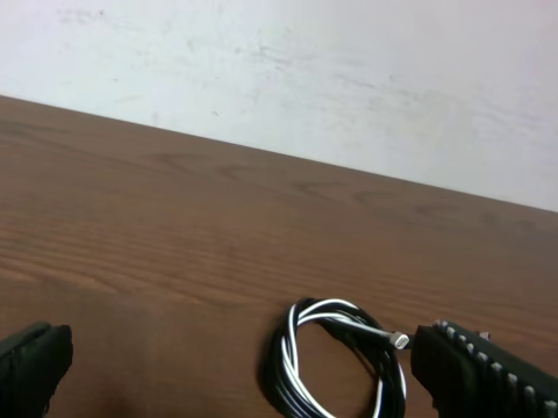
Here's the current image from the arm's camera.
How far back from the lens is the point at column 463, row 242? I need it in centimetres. 54.7
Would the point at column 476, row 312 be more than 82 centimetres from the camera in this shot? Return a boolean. False
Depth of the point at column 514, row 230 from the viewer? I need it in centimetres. 63.7
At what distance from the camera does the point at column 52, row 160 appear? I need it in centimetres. 41.2
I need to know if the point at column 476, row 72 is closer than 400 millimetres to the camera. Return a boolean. False
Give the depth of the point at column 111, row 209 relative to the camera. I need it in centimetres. 37.2
